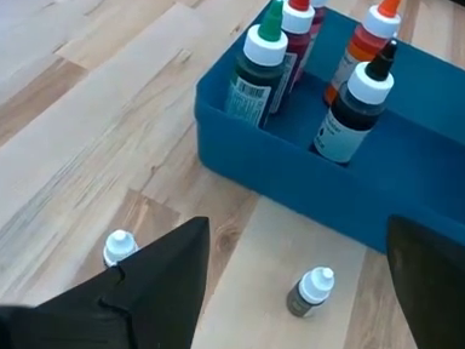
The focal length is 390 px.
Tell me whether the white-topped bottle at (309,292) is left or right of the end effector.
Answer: Right for the white-topped bottle at (309,292).
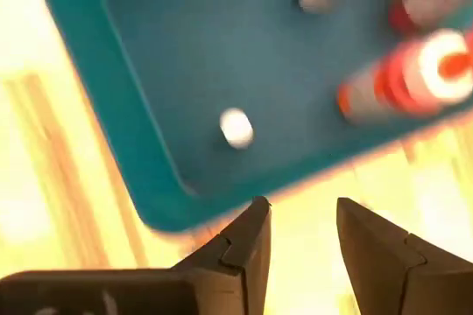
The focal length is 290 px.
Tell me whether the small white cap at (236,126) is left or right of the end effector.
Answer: Left for the small white cap at (236,126).
